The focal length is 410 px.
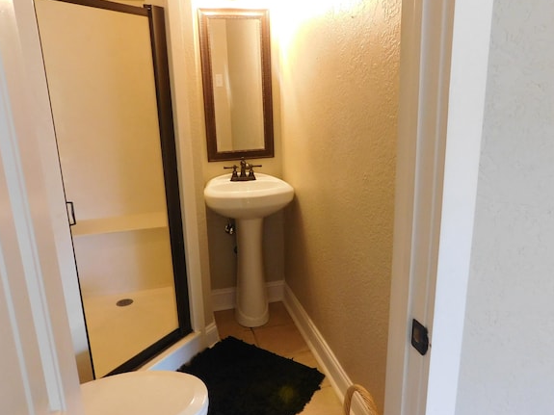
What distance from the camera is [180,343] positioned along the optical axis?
2110mm

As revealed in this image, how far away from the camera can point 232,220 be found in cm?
255

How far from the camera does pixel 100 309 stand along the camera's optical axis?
250 centimetres

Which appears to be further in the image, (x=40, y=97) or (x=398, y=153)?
(x=40, y=97)

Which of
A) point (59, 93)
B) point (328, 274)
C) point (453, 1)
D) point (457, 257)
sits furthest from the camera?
point (59, 93)

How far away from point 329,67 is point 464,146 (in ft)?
3.87

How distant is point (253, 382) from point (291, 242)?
0.88 metres

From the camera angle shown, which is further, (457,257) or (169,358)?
(169,358)

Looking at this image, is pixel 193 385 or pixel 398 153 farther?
pixel 193 385

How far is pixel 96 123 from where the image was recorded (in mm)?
2525

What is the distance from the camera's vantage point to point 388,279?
134 centimetres

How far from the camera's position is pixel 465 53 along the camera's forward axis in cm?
55

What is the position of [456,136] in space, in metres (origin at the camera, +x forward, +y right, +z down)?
(0.58, 0.25, -0.10)

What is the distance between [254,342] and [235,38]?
68.6 inches

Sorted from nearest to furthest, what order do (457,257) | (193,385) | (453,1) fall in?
(453,1), (457,257), (193,385)

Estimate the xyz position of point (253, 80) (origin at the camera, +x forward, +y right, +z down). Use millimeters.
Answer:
(2400, -136, -752)

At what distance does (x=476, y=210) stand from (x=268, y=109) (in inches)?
76.7

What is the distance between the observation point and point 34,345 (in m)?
0.58

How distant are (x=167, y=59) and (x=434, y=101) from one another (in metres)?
1.57

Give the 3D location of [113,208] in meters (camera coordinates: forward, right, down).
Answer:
(2.71, -1.09, 0.01)

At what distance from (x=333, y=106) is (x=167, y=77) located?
2.60 ft

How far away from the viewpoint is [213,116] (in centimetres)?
239

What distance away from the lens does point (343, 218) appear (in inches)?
66.4
